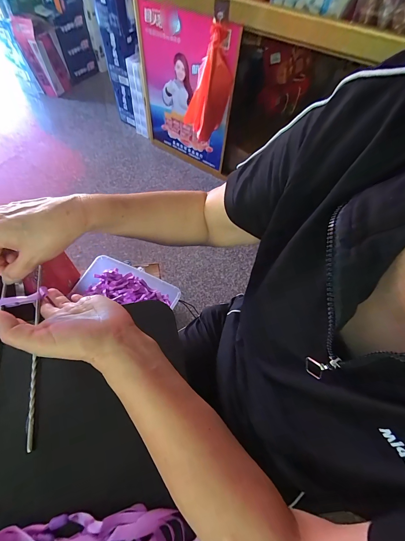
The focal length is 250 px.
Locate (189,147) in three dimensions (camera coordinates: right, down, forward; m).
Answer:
(-0.104, -0.748, 1.651)

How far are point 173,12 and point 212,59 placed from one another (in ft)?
1.039

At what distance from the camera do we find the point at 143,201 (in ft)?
1.044

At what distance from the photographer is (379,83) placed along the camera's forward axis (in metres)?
0.191

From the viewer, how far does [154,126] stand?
1785mm

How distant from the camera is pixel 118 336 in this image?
0.214m

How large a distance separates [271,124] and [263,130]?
88mm

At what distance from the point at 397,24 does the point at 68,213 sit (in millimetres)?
1243

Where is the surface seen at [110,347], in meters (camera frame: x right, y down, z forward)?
(-0.082, 0.070, 0.204)

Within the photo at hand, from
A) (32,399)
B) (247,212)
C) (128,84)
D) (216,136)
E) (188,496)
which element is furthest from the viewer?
(128,84)

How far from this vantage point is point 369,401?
0.579ft

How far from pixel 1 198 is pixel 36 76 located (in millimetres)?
1418

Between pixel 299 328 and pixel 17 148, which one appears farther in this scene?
pixel 17 148

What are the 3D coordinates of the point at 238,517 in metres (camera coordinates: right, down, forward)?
(0.024, 0.176, 0.161)

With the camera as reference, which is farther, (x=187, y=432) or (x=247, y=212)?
(x=247, y=212)

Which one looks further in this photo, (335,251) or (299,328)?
(299,328)

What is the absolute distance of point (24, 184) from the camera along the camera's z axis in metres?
1.491

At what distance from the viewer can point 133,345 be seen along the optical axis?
21.8cm

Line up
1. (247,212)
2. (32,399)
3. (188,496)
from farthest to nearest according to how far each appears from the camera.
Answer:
1. (247,212)
2. (32,399)
3. (188,496)

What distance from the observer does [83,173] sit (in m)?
1.630

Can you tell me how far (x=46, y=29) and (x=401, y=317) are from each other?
111.09 inches

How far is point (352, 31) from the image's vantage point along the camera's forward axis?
101.6 cm

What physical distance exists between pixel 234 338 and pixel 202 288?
0.780 metres
